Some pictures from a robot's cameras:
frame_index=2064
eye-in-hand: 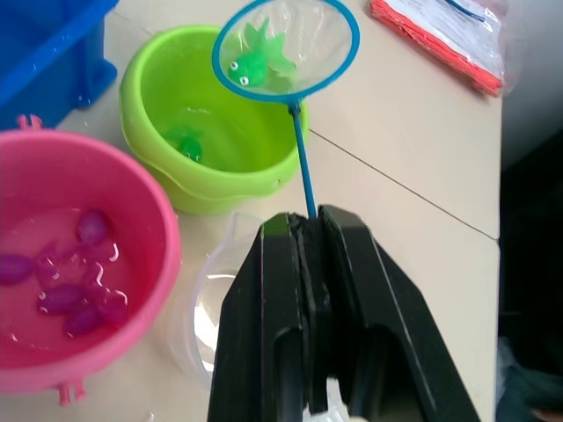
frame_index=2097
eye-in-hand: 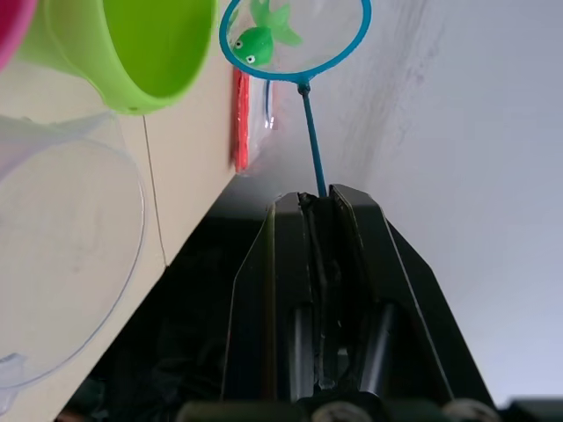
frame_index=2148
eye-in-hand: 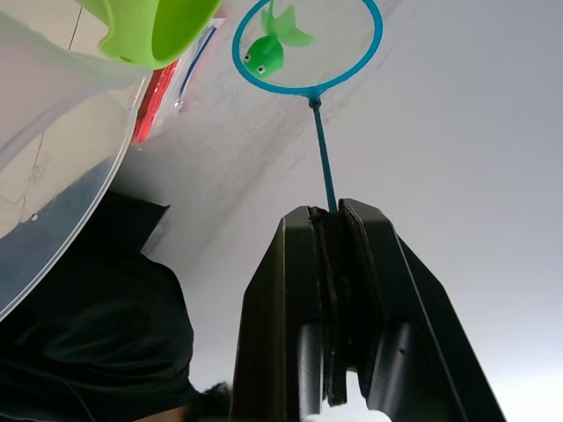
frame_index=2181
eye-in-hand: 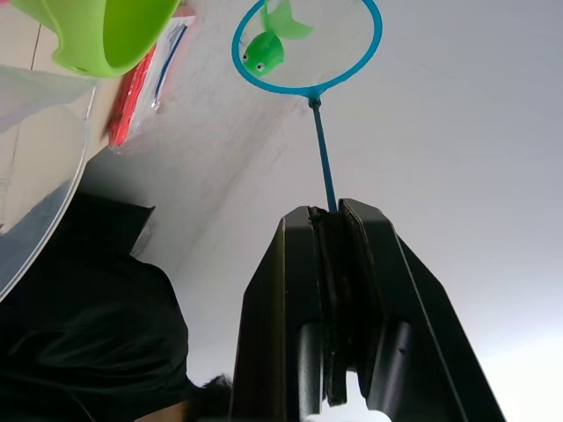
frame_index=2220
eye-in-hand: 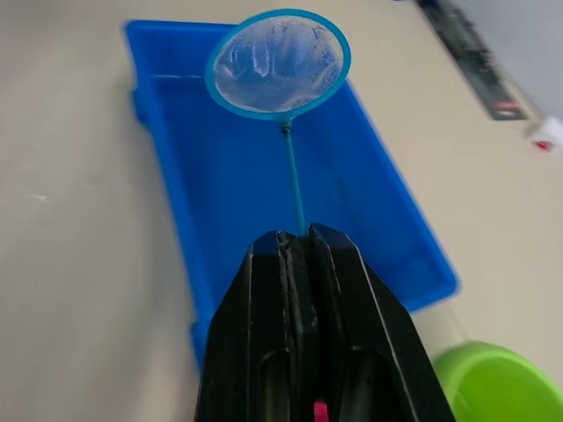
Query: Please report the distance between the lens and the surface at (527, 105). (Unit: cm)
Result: 59 centimeters
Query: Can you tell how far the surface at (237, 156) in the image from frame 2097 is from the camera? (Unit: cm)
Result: 62 centimeters
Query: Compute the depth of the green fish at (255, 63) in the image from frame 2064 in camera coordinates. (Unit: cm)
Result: 18 centimeters
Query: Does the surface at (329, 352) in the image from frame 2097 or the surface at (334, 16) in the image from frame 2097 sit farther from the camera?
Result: the surface at (334, 16) in the image from frame 2097
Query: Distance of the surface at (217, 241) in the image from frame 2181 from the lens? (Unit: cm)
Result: 92 centimeters
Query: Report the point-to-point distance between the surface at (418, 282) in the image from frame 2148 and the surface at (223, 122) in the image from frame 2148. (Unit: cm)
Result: 78 centimeters
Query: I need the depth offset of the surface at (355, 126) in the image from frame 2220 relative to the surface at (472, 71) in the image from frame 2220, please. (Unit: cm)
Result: -28 centimeters
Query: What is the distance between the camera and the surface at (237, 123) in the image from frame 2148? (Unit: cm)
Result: 79 centimeters
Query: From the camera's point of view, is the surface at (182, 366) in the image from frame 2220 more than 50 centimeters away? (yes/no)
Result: no
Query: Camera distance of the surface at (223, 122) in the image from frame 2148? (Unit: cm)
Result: 79 centimeters
